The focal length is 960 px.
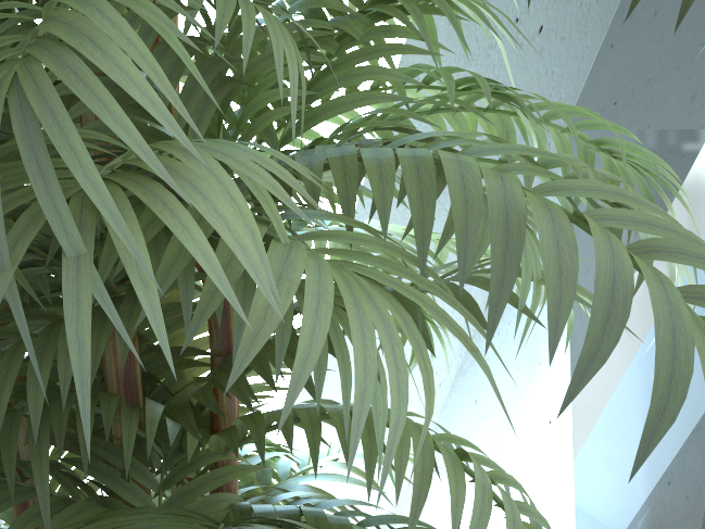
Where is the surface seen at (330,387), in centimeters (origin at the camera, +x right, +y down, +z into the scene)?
(-5, 29, 225)

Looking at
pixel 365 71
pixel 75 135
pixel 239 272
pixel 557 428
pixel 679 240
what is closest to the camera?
pixel 75 135

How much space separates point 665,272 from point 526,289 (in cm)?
136

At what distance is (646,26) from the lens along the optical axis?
1819 millimetres

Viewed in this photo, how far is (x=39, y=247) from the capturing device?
0.62 meters

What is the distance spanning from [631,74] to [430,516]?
1.30 metres

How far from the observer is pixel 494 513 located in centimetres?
233

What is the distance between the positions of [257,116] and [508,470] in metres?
1.69

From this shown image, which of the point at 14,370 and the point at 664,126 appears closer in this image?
the point at 14,370

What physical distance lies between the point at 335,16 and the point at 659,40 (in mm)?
1167

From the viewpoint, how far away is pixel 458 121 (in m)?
0.85

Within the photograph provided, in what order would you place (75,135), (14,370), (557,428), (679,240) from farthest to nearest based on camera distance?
(557,428), (14,370), (679,240), (75,135)

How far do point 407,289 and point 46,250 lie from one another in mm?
295

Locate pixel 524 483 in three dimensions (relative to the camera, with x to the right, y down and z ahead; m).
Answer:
(0.40, 0.51, 2.22)

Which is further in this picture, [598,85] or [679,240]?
[598,85]

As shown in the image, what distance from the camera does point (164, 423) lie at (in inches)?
26.9

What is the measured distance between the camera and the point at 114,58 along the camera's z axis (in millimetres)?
339

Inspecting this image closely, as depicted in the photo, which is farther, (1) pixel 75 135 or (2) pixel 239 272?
(2) pixel 239 272

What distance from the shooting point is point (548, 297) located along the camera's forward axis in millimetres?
410

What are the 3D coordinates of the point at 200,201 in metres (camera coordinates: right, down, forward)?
(-0.05, -0.02, 0.35)

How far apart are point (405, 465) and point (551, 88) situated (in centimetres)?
147

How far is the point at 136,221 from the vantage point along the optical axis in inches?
12.8

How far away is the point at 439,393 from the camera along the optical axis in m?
2.46
